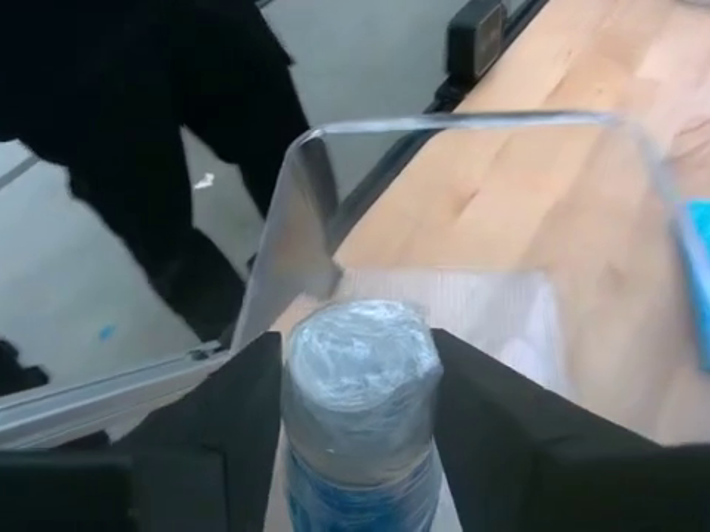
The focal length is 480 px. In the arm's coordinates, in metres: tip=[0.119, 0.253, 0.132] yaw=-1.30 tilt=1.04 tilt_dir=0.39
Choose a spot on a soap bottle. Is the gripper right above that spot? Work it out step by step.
Soap bottle: pixel (361, 387)
Where the gripper would land: (355, 350)
Error right in the picture ≈ 0.002 m
Error up in the picture ≈ -0.017 m
Picture right, in the arm's axes = (cos(yaw), sin(yaw)) = (cos(-1.30), sin(-1.30)) = (0.267, -0.964)
Picture up, in the arm's axes = (-sin(yaw), cos(yaw)) = (0.964, 0.267)
Move = error right · picture right + error up · picture up = 0.002 · (0.267, -0.964) + (-0.017) · (0.964, 0.267) = (-0.016, -0.006) m
Goal = tip + move = (0.119, 0.253) + (-0.016, -0.006) = (0.103, 0.247) m
Length of the move = √((-0.016)² + (-0.006)²) = 0.017 m
Lined up (within 0.02 m)? 0.017 < 0.02, so yes
